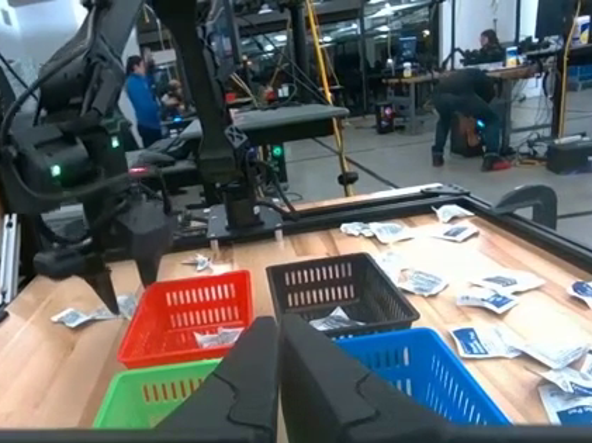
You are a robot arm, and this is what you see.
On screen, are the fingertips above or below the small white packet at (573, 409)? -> above
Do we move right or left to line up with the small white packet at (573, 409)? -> right
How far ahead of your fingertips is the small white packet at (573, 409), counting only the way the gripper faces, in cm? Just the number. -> 15.9
